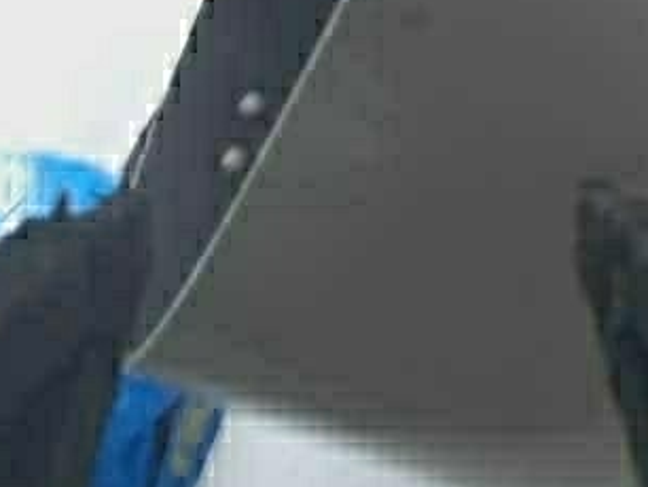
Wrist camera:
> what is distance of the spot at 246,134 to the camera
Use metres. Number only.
0.455
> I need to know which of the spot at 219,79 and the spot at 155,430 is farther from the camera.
spot at 155,430
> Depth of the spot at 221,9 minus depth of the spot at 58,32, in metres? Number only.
-0.499
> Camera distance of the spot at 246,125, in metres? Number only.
0.455
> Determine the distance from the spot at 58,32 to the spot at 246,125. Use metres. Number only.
0.530
